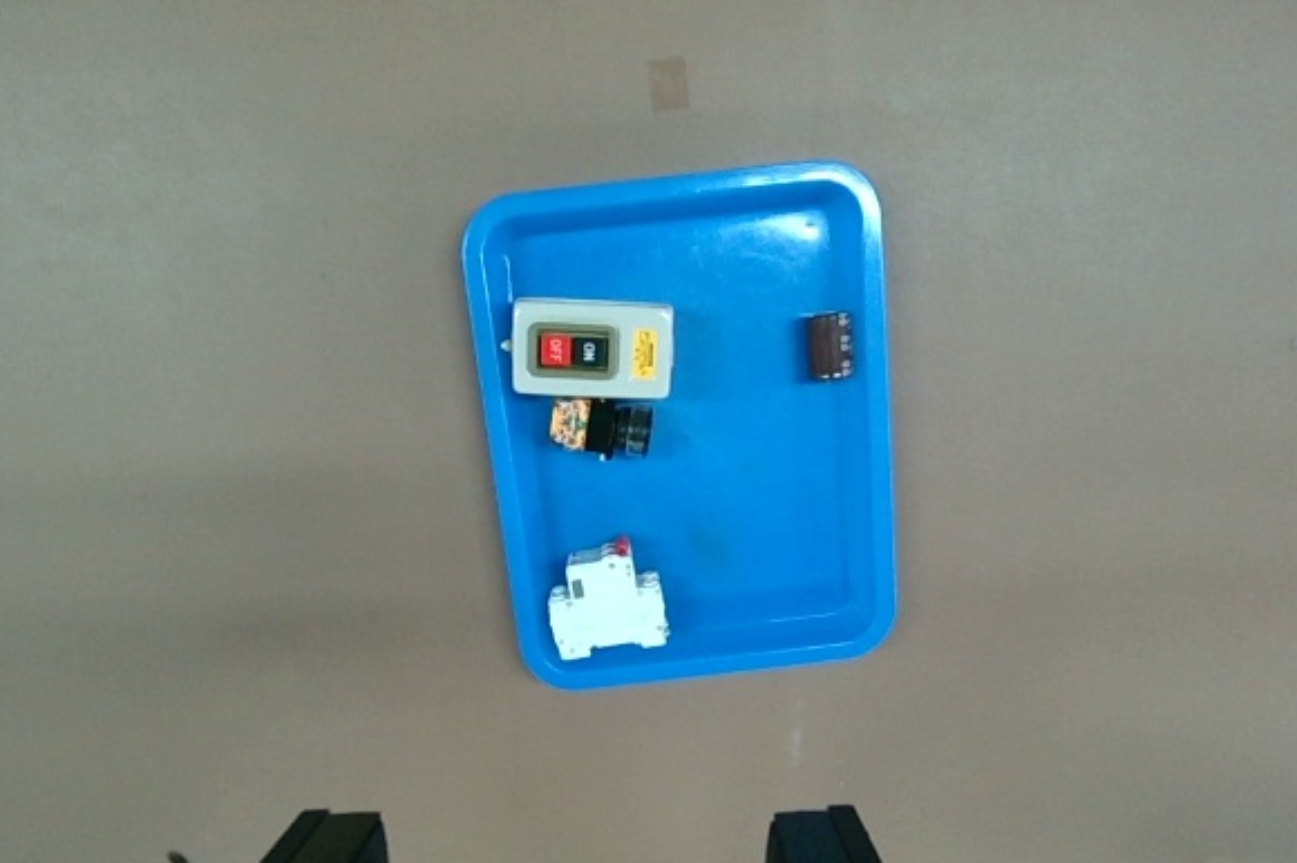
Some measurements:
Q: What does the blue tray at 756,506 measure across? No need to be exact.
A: 0.26 m.
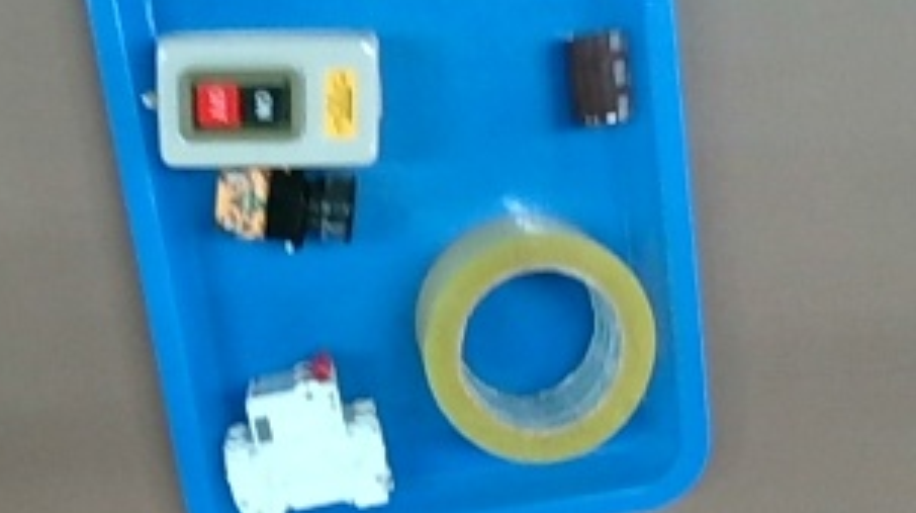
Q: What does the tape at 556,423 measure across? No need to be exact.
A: 0.12 m.
